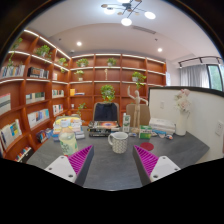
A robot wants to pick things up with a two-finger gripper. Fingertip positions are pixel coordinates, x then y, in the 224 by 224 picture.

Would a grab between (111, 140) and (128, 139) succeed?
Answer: Yes

